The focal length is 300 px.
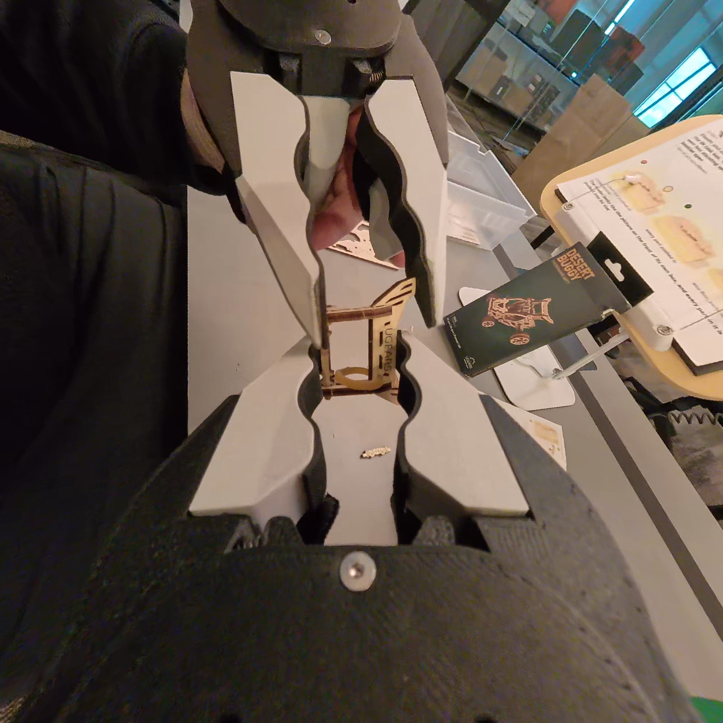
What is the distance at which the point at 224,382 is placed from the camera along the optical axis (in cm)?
27.2

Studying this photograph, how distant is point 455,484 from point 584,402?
0.571 m

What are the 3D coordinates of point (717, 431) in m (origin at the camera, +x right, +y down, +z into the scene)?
(2.772, 0.547, 2.364)

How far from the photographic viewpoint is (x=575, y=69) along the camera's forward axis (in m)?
4.273

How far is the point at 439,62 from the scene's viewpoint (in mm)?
1288

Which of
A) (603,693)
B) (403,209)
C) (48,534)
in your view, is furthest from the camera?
(48,534)

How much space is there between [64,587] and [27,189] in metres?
0.332

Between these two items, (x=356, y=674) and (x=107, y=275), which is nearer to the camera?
(x=356, y=674)

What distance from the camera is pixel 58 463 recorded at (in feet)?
0.659

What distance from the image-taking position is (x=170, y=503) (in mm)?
63

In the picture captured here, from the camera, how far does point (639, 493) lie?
0.449 m

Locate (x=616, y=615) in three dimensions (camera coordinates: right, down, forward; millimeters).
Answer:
(40, 40, 48)

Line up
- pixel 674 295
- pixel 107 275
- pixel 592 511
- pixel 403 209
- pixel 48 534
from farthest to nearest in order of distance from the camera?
1. pixel 674 295
2. pixel 107 275
3. pixel 48 534
4. pixel 403 209
5. pixel 592 511

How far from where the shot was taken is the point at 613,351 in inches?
91.22

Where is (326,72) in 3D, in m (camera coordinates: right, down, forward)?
(-0.014, -0.119, 0.124)

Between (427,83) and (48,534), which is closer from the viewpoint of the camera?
(427,83)

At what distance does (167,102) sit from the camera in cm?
18.5

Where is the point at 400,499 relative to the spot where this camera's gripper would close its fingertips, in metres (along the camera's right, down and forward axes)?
(0.036, 0.145, 0.134)

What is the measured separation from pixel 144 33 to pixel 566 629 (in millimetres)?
301

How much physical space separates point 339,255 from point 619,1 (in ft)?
21.432

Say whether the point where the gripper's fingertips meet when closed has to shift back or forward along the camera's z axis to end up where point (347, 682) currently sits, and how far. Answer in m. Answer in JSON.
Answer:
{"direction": "back", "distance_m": 0.114}

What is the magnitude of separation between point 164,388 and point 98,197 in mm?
224

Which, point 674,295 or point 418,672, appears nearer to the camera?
point 418,672

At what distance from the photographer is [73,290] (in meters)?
0.246

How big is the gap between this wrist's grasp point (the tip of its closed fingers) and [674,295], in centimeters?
38.0

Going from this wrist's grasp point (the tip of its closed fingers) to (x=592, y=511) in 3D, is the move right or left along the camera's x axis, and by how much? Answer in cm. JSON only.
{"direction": "right", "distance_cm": 4.7}

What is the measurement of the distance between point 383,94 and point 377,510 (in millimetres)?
285
